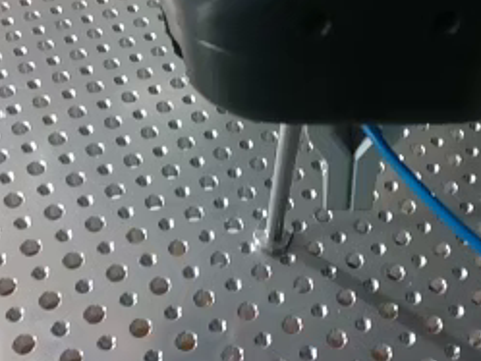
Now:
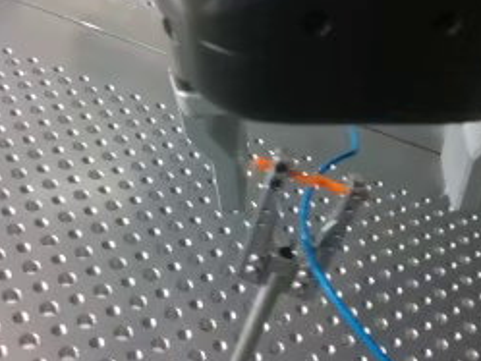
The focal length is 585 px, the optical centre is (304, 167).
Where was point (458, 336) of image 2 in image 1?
out of view
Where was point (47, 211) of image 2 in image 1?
[95, 58]
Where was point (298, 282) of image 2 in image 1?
hidden
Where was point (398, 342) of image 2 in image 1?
[475, 179]
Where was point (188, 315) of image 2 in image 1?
[241, 154]
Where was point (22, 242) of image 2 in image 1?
[71, 88]
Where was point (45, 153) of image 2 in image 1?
[92, 3]
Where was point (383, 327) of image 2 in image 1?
[458, 164]
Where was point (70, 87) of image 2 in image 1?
out of view
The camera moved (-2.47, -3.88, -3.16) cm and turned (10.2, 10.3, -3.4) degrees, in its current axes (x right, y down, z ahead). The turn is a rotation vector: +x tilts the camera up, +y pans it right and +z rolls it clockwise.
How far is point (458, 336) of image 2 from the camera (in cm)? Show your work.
In image 1: out of view, so can't triangulate
Depth ≈ 37.5 cm
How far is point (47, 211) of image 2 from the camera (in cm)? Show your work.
In image 1: (95, 58)
Lens distortion: small
Corrected for the turn = (95, 58) rotated by (-10.2, -10.3, 3.4) degrees = (-23, 143)
Shift in x = -23 - 47 = -70 px
Pixels from centre = -23 - 304 = -327 px
Depth = (focal length · move right - pixels from centre · move ahead) / shift = (585 · (-2.47) - (-327) · (-3.16)) / (-70) = (-1444.95 - 1033.32) / (-70) = -2478.27 / (-70) = 35.4 cm
